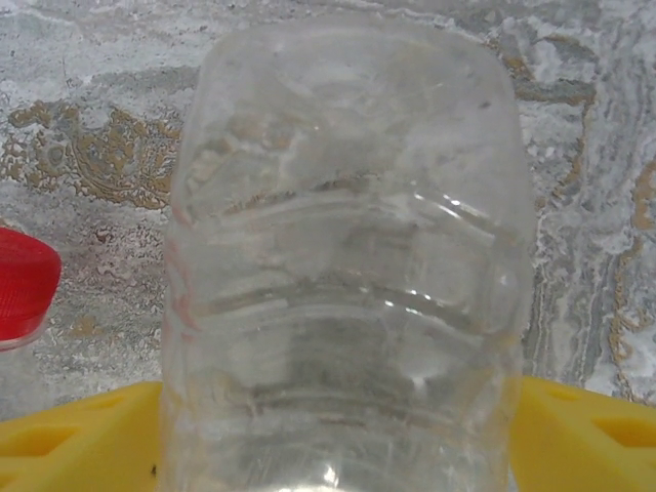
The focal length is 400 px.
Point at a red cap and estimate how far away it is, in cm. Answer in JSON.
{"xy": [21, 282], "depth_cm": 8.6}
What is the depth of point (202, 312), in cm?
10.4
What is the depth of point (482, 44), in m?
0.106
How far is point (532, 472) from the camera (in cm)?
8.0
